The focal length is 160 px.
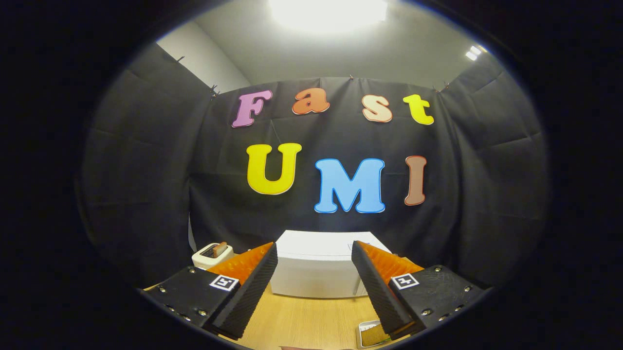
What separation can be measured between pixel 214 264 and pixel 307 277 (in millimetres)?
333

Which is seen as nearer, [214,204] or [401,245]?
[401,245]

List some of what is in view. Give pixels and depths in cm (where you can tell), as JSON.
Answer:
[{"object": "smooth wooden table", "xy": [302, 321]}, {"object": "boxy white microwave", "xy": [317, 269], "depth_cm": 41.3}]

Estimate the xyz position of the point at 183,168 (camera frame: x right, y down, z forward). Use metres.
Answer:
(-0.831, -0.094, 0.750)

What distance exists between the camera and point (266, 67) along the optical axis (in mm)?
1644

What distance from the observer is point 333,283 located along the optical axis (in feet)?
1.336

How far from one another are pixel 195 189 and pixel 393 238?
121.9 centimetres

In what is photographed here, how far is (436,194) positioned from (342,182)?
57.0 centimetres

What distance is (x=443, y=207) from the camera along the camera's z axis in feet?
2.268

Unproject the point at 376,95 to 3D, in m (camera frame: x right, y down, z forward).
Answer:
(0.395, -0.643, 0.837)

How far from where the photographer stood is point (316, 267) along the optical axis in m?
0.413

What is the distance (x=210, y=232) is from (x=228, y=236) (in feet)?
0.457

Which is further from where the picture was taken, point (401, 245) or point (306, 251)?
point (401, 245)

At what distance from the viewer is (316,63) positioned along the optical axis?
1.591m

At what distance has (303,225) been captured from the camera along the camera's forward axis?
30.09 inches

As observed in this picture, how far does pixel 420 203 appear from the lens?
0.723 metres

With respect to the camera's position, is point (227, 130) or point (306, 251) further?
point (227, 130)

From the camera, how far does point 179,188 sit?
714 millimetres
